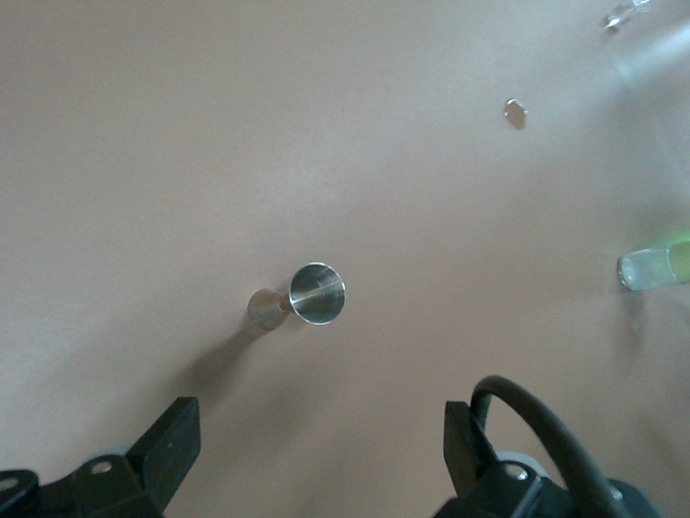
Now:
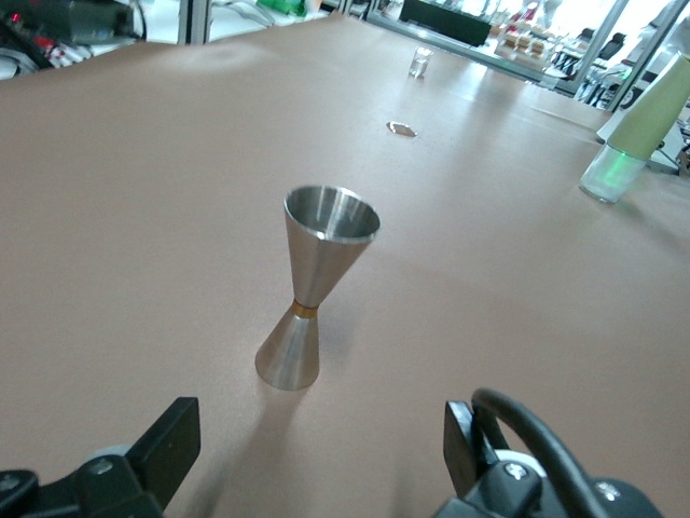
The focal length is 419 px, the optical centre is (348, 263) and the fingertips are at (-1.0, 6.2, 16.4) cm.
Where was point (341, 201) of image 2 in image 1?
[325, 283]
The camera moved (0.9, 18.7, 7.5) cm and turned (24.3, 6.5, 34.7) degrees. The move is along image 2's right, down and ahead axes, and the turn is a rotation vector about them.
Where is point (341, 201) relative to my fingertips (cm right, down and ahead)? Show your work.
In image 1: (325, 283)
Lens distortion: small
Corrected for the turn = (325, 283) rotated by (-24.3, -6.5, -34.7) degrees = (349, 493)
Shift in y = 493 - 201 = 292 px
Pixels from centre = 493 - 263 = 230 px
Depth = (focal length * move down - pixels from centre * move ahead) / shift = (419 * 18.7 - 230 * 7.5) / 292 = (7835.3 - 1725) / 292 = 6110.3 / 292 = 20.9 cm
Right of the camera = (x - centre x) * depth / focal length = (341 - 348) * 20.9 / 419 = -0.3 cm
Down from the camera = (y - centre y) * depth / focal length = (201 - 263) * 20.9 / 419 = -3.1 cm
Offset = (right, down, depth) - fingertips = (-0.3, -3.1, 20.9) - (-1.0, 6.2, 16.4) = (0.7, -9.3, 4.5) cm
Would the fingertips close on that exact spot? no
